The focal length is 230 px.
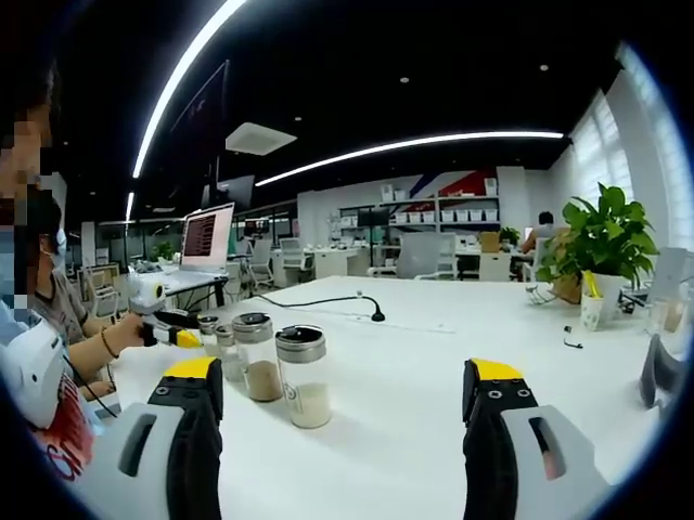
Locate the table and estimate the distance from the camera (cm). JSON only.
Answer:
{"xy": [434, 358], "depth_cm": 37.2}

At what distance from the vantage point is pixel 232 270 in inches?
81.94

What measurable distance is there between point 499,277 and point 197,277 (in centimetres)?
286.6

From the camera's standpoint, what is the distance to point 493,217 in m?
4.077

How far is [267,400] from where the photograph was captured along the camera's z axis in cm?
26.7

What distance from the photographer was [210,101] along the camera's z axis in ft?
1.737

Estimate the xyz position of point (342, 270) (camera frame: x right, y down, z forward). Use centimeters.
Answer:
(-4.9, 18.0, 396.0)

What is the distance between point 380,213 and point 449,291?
11.157 ft

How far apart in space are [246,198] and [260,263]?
1.464 m

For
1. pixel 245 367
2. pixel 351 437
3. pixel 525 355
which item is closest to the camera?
pixel 351 437

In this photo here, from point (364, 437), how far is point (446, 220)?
201.97 inches

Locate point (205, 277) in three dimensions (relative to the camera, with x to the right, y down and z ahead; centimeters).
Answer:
(-46.0, 6.0, 65.6)

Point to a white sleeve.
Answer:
[43,358]

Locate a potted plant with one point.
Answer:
(600,251)

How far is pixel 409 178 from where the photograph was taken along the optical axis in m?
5.189

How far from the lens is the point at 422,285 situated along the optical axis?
39.72 inches

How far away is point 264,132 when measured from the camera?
2765 mm

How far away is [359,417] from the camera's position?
0.239 metres

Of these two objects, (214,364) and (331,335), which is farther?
(331,335)

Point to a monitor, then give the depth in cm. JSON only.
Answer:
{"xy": [206, 238], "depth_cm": 75.8}

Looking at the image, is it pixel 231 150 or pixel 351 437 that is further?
pixel 231 150
